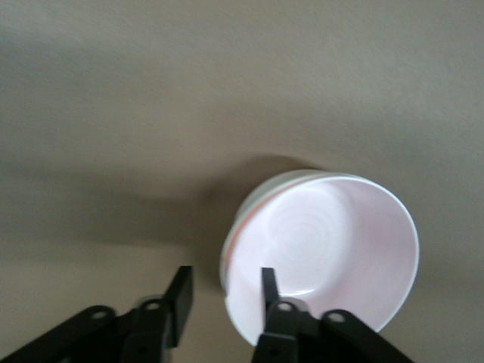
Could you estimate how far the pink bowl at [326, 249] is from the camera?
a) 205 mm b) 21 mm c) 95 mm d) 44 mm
a) 205 mm
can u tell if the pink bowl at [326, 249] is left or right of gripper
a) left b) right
b) right
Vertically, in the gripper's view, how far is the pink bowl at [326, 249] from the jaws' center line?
Up: 13 mm
